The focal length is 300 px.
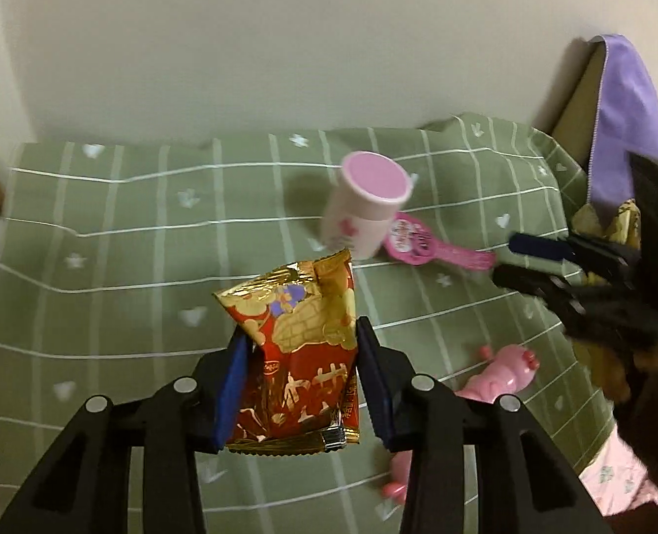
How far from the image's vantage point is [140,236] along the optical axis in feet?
0.645

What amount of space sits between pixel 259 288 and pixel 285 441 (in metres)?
0.059

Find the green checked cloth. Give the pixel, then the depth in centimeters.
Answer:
(116,256), 18.3 centimeters

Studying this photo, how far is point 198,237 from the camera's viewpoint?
20.9 centimetres

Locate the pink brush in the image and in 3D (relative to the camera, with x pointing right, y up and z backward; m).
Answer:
[426, 244], at (0.080, 0.018, -0.239)

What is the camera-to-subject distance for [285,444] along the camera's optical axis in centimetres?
9.6

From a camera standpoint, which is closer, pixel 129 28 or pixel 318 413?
pixel 318 413

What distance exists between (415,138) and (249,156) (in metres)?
0.155

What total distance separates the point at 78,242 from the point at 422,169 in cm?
30.5

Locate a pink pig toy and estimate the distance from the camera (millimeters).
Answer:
(500,379), 177 millimeters

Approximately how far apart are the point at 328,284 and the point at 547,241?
0.650 ft

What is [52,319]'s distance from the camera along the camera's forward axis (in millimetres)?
143

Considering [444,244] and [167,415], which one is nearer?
[167,415]

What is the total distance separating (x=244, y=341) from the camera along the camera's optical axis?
10.1 centimetres

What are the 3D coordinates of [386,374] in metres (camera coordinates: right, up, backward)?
(0.017, -0.032, -0.084)

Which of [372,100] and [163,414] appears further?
[372,100]

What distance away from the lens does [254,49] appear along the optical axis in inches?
7.18

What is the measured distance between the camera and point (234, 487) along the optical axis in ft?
0.429

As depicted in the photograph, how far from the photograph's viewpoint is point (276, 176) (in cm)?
24.5

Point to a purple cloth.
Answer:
(628, 109)

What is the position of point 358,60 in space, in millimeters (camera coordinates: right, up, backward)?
(29, 174, -213)

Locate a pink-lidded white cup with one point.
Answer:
(364,202)
